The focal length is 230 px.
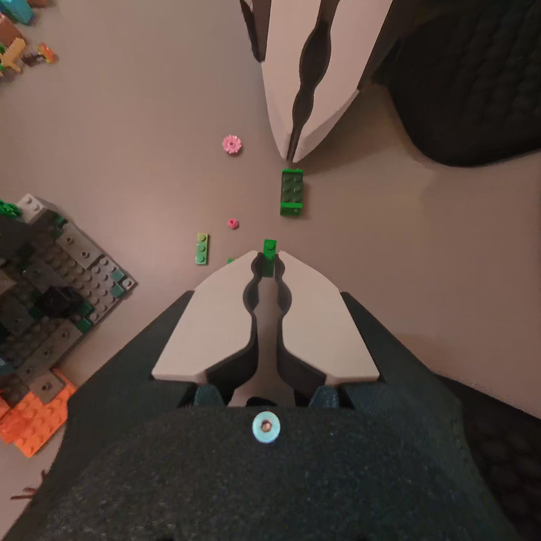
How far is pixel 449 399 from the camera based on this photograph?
0.464ft

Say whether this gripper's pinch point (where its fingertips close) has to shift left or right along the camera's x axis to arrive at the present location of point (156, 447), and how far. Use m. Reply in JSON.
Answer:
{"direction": "left", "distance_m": 0.022}

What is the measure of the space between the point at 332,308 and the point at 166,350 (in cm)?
5.9

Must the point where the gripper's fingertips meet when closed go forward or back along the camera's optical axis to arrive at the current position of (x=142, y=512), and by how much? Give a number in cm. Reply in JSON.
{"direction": "back", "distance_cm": 10.6}

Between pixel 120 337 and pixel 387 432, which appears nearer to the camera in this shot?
pixel 387 432

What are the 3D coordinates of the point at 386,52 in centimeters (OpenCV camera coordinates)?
(6.5, -12.2, 12.7)

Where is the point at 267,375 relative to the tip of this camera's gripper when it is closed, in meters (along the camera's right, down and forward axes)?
(-0.001, 0.086, 0.021)

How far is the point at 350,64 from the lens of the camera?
131mm

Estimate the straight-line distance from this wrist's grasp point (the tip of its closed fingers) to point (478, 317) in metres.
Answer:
0.17

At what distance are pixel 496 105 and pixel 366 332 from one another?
222 millimetres

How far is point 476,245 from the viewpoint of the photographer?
17.8cm

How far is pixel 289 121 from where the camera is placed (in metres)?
0.15

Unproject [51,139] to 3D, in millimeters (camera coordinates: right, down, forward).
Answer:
(-180, -107, 186)

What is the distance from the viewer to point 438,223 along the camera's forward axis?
0.18 m

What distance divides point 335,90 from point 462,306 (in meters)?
0.18

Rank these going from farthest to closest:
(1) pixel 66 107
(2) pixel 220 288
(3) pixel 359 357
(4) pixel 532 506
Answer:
(1) pixel 66 107 → (4) pixel 532 506 → (2) pixel 220 288 → (3) pixel 359 357

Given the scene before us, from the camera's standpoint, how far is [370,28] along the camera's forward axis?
0.12m

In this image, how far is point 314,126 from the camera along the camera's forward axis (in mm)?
150

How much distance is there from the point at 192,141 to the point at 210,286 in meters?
0.15

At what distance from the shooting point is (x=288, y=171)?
16.8cm

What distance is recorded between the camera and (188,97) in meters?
0.19

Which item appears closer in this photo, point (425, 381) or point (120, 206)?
point (425, 381)

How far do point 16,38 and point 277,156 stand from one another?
0.23 meters

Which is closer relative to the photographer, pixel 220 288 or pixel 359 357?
pixel 359 357

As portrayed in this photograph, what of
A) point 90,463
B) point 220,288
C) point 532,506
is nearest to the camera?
point 90,463

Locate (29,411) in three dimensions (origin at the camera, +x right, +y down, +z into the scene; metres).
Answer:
(-0.166, 0.097, 0.156)

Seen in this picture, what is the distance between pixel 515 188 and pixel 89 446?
0.29m
